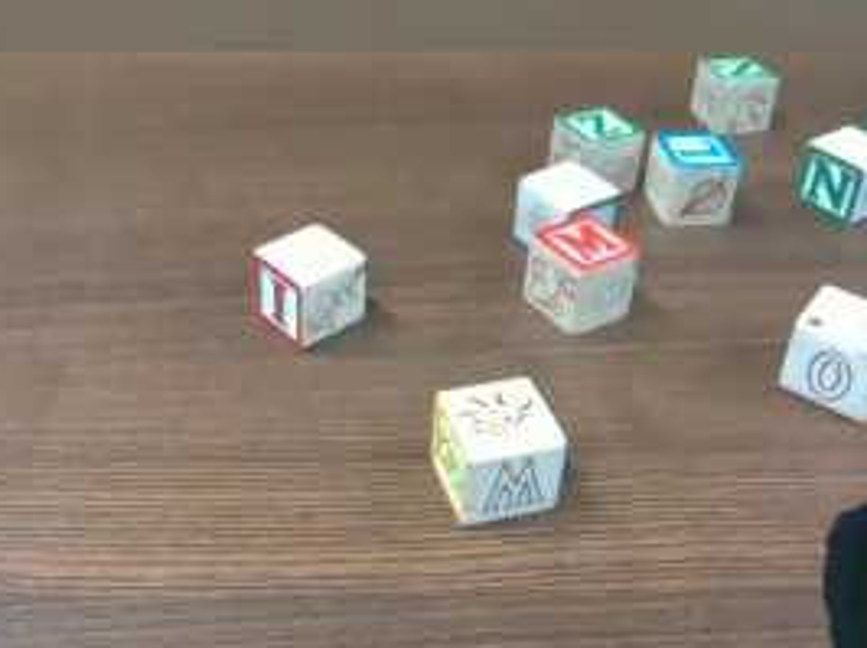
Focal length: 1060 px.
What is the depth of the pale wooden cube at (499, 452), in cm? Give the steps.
True size ≈ 3.8 cm
Opposite edges: (487, 386), (511, 514)
Size in pixels = √((511 − 487)² + (514 − 386)²) = 130 px
Distance from the camera = focal length × true size ÷ size in pixels = 1060 × 3.8 ÷ 130 = 31.0 cm
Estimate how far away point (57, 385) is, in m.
0.369
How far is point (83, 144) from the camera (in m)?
0.522
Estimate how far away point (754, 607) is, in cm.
29.3
